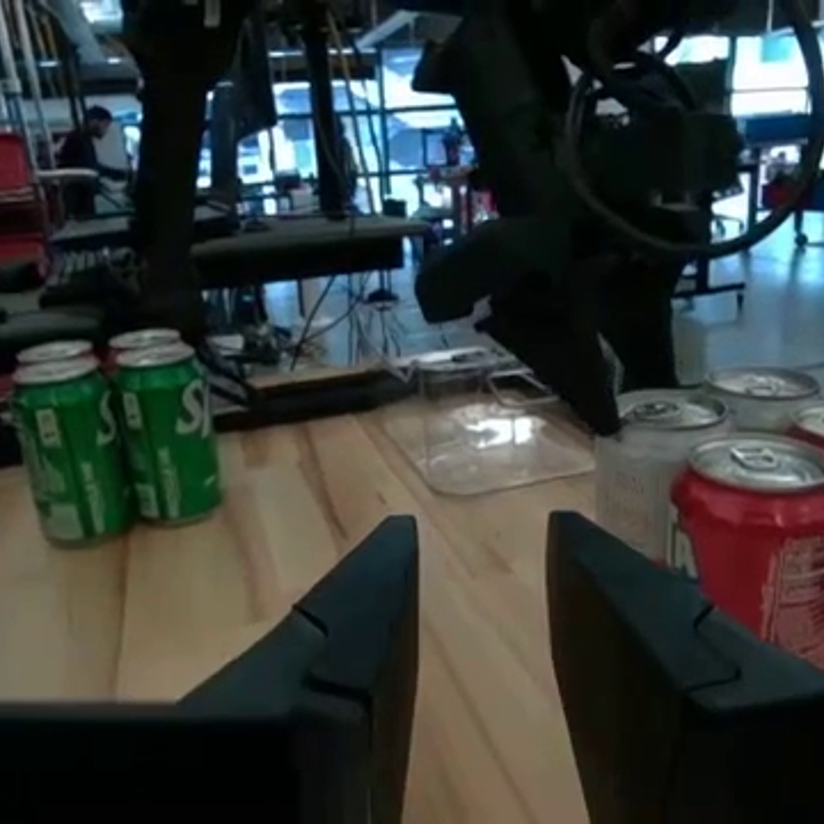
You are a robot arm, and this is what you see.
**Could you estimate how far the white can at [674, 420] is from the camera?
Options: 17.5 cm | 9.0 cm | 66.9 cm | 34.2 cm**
34.2 cm

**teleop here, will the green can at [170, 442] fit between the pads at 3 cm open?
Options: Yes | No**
No

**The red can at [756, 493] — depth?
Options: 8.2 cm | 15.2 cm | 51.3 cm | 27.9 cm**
27.9 cm

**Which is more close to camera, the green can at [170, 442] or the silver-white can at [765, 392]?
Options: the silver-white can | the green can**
the silver-white can

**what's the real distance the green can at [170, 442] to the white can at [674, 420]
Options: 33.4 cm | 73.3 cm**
33.4 cm

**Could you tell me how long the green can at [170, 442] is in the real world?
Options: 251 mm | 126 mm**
126 mm

